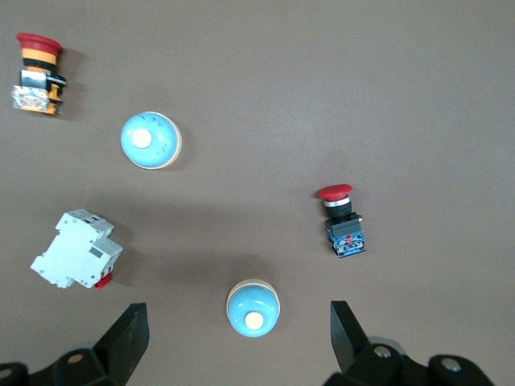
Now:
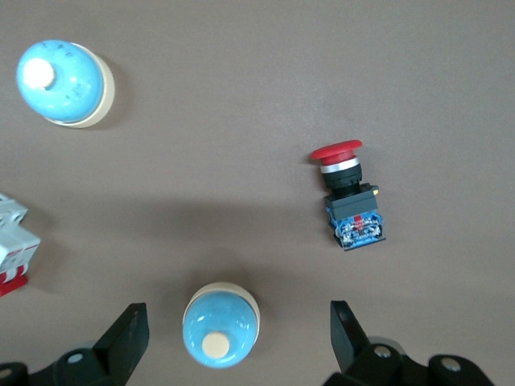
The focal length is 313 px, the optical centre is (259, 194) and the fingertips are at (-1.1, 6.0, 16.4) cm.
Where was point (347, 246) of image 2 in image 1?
[341, 255]
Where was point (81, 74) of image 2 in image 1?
[167, 138]
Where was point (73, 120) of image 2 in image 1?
[156, 165]
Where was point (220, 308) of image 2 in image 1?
[255, 296]
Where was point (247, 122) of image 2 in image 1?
[274, 169]
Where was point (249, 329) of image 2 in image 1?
[274, 310]
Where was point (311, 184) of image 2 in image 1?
[317, 212]
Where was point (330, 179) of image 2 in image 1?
[330, 211]
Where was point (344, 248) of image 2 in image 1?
[339, 256]
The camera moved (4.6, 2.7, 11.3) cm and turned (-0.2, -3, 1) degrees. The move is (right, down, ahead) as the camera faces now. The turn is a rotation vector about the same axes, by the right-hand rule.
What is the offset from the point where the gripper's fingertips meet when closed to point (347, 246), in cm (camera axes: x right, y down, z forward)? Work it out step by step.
Match in image 1: (341, 255)
Lens distortion: small
Without the rotation = (341, 255) rotated by (0.2, 3, -1) degrees = (360, 253)
Shift in x = 360 - 347 = 13 px
Pixels from centre = 360 - 259 = 101 px
Depth = (focal length × move right - pixels from centre × move ahead) / shift = (313 × 4.6 - 101 × 11.3) / 13 = (1439.8 - 1141.3) / 13 = 298.5 / 13 = 23.0 cm
Right of the camera = (x - centre x) × depth / focal length = (347 - 259) × 23.0 / 313 = 6.5 cm
Down from the camera = (y - centre y) × depth / focal length = (246 - 194) × 23.0 / 313 = 3.8 cm
Offset = (right, down, depth) - fingertips = (6.5, 3.8, 23.0) - (-1.1, 6.0, 16.4) = (7.6, -2.2, 6.6) cm
Between the fingers? no
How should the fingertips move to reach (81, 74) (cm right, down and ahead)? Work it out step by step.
Match in image 1: (167, 138)
Lens distortion: small
Without the rotation = (167, 138) rotated by (0.2, 3, -1) degrees = (184, 139)
Shift in x = 184 - 81 = 103 px
Pixels from centre = 184 - 259 = -75 px
Depth = (focal length × move right - pixels from centre × move ahead) / shift = (313 × 4.6 - (-75) × 11.3) / 103 = (1439.8 - (-847.5)) / 103 = 2287.3 / 103 = 22.2 cm
Right of the camera ≈ -12.8 cm
Down from the camera ≈ -8.6 cm
Offset = (right, down, depth) - fingertips = (-12.8, -8.6, 22.2) - (-1.1, 6.0, 16.4) = (-11.7, -14.6, 5.8) cm
Between the fingers? no
